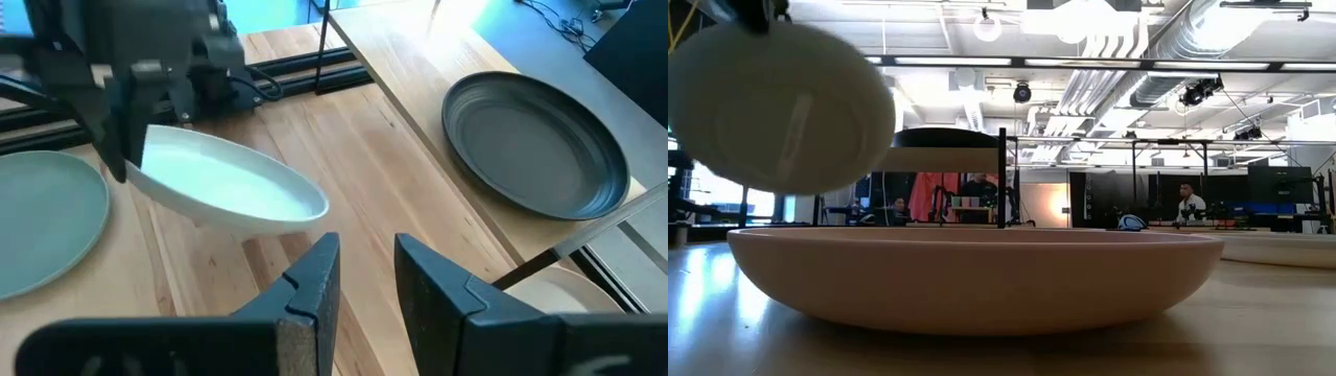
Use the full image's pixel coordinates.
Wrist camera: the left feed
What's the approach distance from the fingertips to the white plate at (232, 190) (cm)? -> 21.8cm
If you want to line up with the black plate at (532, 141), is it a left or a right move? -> right
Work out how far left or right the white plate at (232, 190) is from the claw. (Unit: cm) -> left: 11.9cm
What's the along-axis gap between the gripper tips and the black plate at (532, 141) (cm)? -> 27.5cm
